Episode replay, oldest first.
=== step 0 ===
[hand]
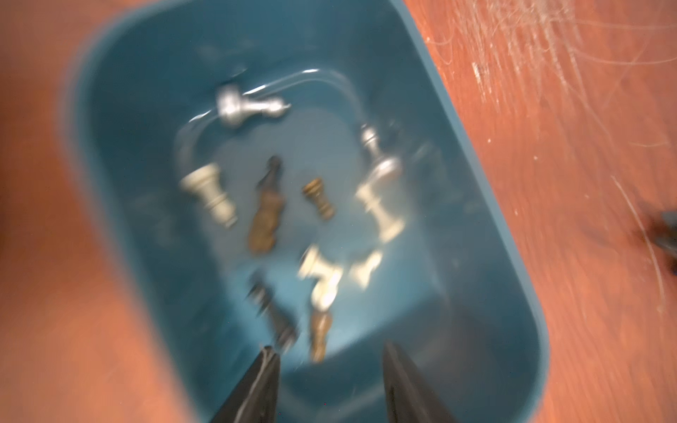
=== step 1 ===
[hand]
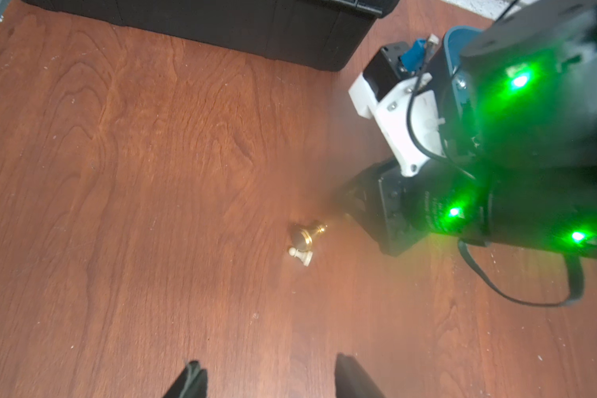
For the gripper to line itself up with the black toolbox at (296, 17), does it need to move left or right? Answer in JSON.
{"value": "right"}

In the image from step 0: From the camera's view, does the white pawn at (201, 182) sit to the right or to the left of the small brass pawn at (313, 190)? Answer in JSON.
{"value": "left"}

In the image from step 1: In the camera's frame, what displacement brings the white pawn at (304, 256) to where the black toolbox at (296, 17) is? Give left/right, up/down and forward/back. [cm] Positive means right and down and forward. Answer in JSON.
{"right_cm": -0.7, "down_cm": -24.9, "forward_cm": 1.6}

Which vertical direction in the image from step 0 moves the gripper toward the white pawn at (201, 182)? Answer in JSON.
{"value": "up"}

